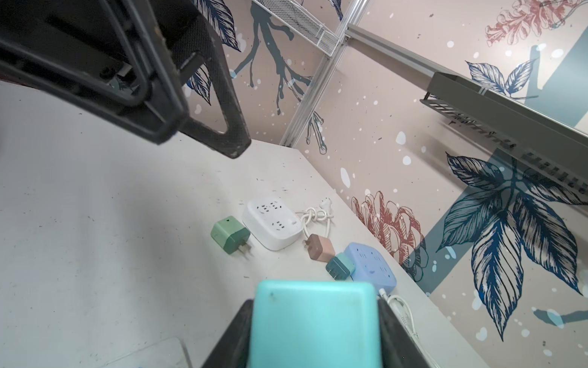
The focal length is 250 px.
| the point at (314, 108) camera range (m) | 0.905 |
| viewer distance to the point at (252, 213) (m) | 0.455 |
| closest to lens, the point at (465, 152) or the point at (234, 130) | point at (234, 130) |
| true distance the point at (344, 252) to the point at (255, 73) (m) | 0.541 |
| the point at (255, 73) z distance from camera (m) | 0.751 |
| camera depth of the point at (344, 252) (m) | 0.533 |
| the point at (321, 113) observed depth (m) | 0.884 |
| true distance the point at (252, 213) to the point at (465, 152) (m) | 0.506 |
